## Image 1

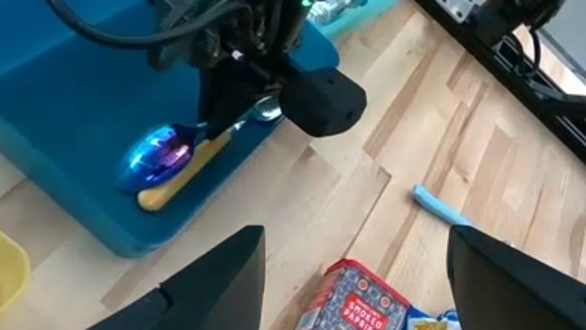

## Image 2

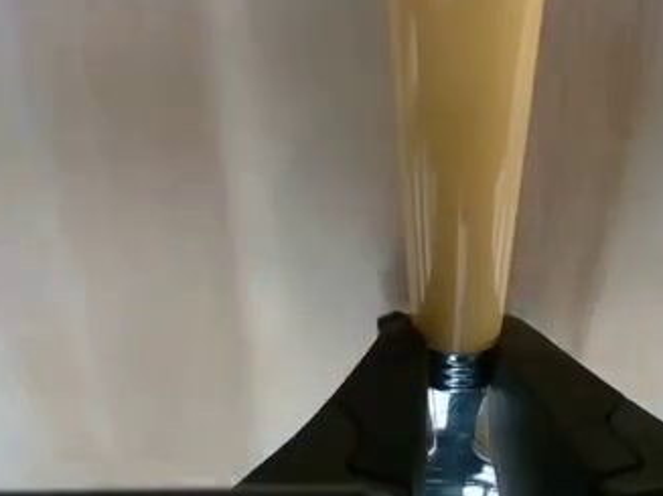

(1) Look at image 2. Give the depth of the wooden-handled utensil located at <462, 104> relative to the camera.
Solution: ~3.1 inches
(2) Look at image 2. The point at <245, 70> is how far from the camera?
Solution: ~3.7 inches
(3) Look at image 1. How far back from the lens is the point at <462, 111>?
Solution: ~23.5 inches
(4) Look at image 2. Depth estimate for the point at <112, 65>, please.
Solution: ~3.8 inches
